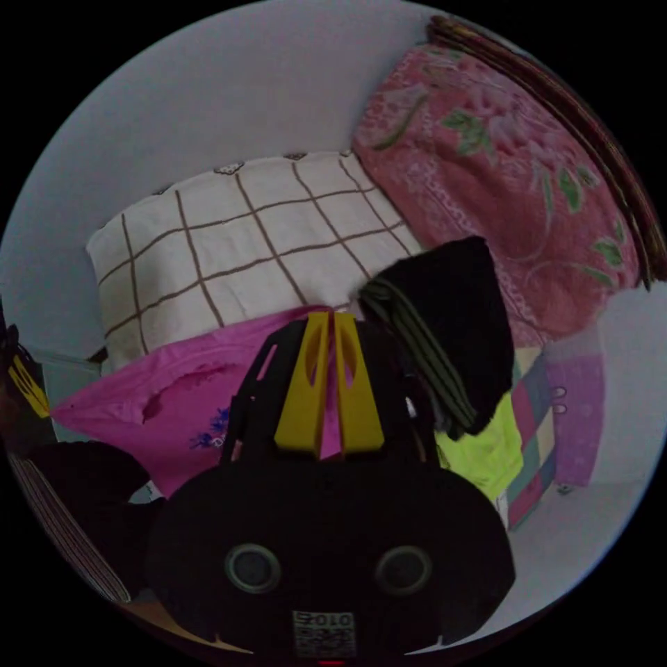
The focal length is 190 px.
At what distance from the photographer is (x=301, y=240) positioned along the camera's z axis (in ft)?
1.923

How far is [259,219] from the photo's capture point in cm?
55.6

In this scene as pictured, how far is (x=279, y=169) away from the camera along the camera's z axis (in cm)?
58.9

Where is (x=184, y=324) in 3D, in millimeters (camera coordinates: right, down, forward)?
(-410, -49, 439)

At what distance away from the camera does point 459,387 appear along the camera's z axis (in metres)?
0.330

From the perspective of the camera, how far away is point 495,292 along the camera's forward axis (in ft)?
1.365

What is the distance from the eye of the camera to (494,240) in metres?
0.421

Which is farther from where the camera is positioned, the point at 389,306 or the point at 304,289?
the point at 304,289

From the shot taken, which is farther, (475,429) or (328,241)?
(328,241)

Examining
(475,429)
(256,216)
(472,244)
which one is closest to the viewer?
(475,429)

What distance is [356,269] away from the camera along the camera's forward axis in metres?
0.626

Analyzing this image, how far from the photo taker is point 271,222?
56.6 centimetres

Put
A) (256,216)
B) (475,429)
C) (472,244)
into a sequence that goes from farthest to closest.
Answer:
(256,216) → (472,244) → (475,429)

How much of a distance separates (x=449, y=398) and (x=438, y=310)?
6.93 inches

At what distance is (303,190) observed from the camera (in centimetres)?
62.2

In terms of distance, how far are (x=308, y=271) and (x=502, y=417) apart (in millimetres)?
743

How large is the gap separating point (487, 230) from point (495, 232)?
0.028 m

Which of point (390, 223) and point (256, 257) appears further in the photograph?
point (390, 223)

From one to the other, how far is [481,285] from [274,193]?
0.747 metres

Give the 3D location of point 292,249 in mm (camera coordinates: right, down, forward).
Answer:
(-133, -295, 570)

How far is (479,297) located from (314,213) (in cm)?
60.4

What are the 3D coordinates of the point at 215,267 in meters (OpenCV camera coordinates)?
(-0.351, -0.221, 0.488)

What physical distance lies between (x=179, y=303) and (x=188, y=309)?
0.038 meters
